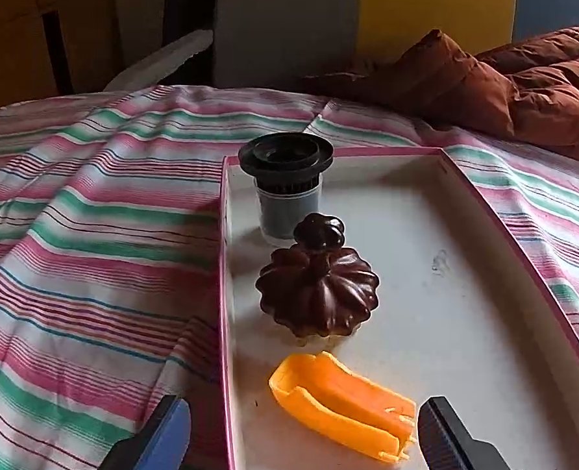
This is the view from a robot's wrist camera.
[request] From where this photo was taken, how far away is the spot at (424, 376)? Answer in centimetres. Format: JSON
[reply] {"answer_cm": 19.3}
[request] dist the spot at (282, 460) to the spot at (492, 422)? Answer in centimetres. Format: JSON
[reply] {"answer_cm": 10.9}
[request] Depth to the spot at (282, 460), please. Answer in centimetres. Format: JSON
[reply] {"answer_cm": 16.1}
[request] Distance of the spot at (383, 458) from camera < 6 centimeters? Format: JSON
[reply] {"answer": false}
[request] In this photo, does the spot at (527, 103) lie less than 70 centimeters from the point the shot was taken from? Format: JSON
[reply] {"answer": true}
